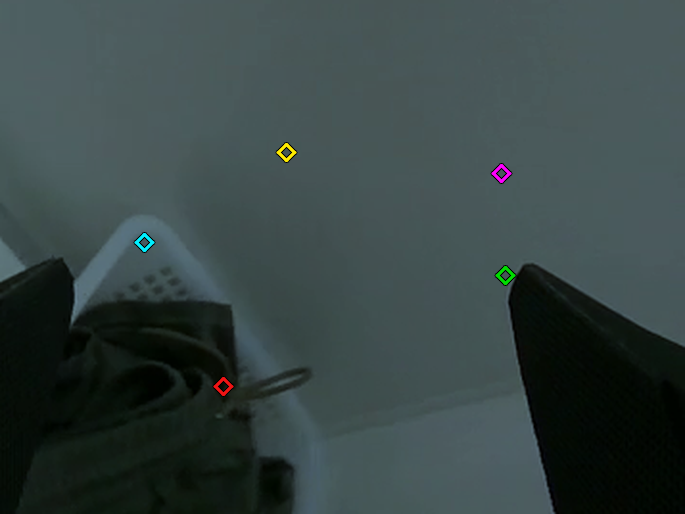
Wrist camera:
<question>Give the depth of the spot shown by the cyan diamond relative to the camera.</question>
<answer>I'd say 51.4 cm.</answer>
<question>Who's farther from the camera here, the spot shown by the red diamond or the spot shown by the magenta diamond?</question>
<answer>the spot shown by the red diamond</answer>
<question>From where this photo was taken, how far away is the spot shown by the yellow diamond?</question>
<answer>Its depth is about 49.4 cm.</answer>
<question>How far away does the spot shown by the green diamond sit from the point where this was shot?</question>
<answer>The depth is 51.6 cm.</answer>
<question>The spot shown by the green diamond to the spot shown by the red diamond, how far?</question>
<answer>Roughly 22.1 cm in a straight line.</answer>
